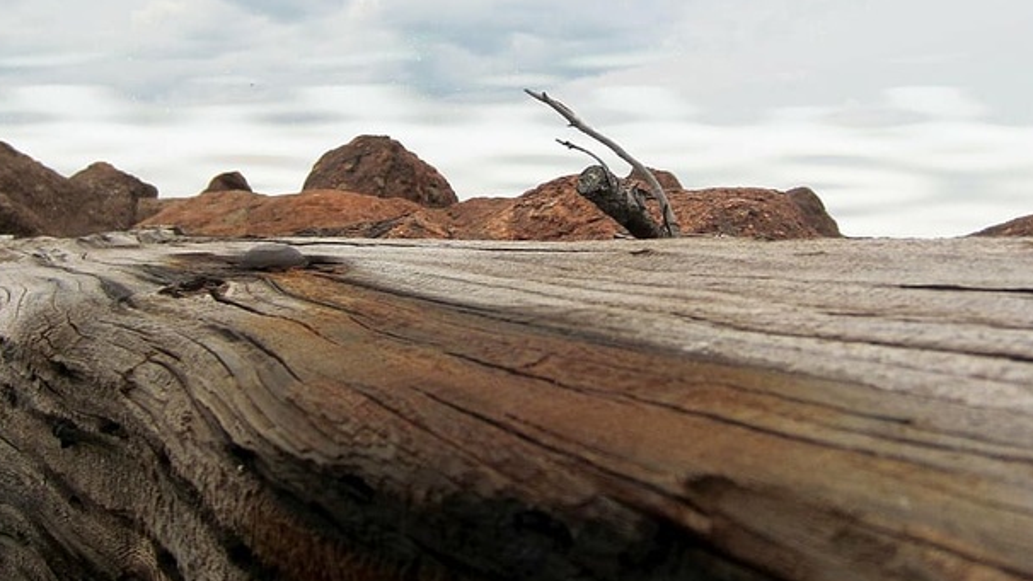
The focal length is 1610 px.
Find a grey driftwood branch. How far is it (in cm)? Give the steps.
Position in the image: (612, 186)
Edge pixels: (537, 91), (665, 234)
Span in the image = sqrt((665 - 537)^2 + (234 - 91)^2) = 192 px
Physical span ≈ 41.8 cm
Distance = focal length * physical span / span in the image = 1610 * 41.8 / 192 = 350.5 cm
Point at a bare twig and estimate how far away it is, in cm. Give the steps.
Position in the image: (619, 154)
Edge pixels: (525, 91), (677, 224)
Span in the image = sqrt((677 - 525)^2 + (224 - 91)^2) = 202 px
Physical span ≈ 49.5 cm
Distance = focal length * physical span / span in the image = 1610 * 49.5 / 202 = 394.5 cm
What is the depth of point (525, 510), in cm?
209.4
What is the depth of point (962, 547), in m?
1.93
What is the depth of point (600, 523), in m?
2.05
